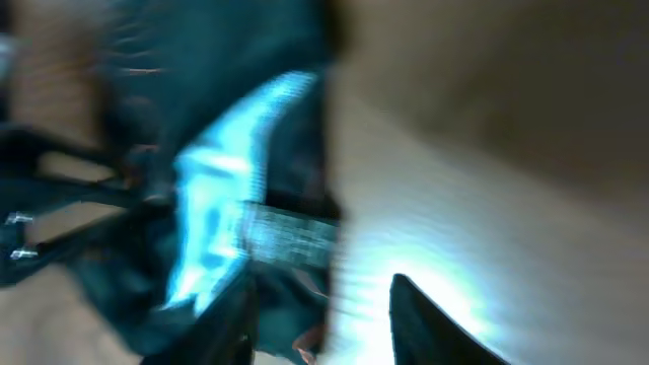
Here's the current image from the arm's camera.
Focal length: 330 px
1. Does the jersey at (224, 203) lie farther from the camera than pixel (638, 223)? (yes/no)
yes
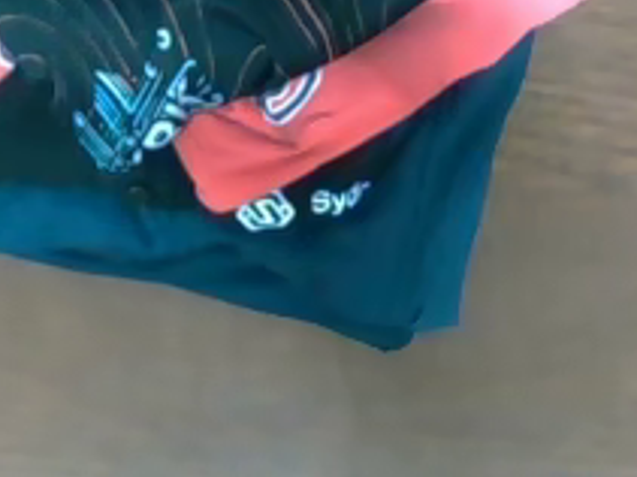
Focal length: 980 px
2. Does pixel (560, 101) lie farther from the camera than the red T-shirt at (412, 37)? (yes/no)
yes
